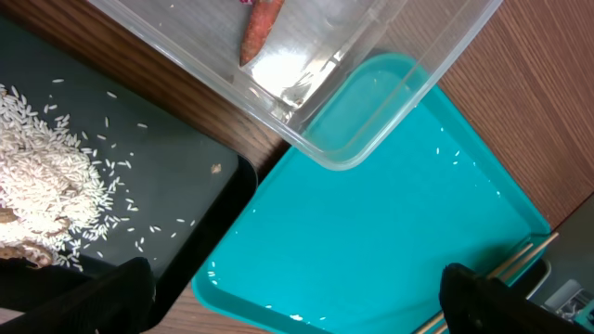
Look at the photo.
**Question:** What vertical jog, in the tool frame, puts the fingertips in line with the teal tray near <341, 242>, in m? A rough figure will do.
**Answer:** 0.15 m down

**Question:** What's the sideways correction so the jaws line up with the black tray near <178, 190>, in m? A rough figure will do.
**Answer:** 0.10 m to the left

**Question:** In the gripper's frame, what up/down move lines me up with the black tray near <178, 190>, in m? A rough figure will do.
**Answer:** 0.06 m down

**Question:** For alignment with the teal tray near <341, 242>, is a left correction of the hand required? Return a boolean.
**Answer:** False

